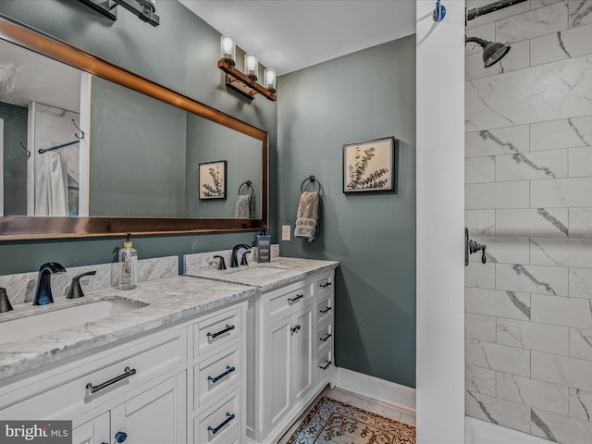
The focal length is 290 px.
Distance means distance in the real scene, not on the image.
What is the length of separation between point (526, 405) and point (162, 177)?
232 centimetres

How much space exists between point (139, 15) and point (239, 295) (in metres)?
1.40

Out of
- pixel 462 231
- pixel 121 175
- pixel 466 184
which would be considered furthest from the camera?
pixel 466 184

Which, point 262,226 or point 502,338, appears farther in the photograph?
point 262,226

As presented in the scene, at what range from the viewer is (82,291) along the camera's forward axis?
4.01ft

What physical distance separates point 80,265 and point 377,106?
201 centimetres

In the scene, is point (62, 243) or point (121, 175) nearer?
point (62, 243)

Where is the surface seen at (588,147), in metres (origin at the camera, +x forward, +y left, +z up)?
(1.40, -1.41, 0.36)

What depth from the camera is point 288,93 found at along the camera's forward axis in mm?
2482

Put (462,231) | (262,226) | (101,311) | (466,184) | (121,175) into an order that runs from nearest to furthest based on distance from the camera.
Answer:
(462,231), (101,311), (121,175), (466,184), (262,226)

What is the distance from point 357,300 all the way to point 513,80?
163 cm

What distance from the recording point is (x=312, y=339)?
1867 millimetres

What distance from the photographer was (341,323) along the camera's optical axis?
2209 mm

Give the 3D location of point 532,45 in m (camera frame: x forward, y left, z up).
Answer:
(1.51, -1.23, 0.92)

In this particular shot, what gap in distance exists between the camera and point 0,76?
3.44 ft

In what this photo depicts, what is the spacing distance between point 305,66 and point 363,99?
0.61 m

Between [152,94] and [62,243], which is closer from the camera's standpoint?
[62,243]

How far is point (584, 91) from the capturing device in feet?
4.65

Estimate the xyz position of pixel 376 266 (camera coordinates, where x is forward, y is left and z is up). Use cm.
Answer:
(208, -57, -32)

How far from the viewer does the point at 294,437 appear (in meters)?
1.63

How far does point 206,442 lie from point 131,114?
154 centimetres

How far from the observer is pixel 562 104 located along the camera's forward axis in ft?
4.78

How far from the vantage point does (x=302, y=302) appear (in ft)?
5.77
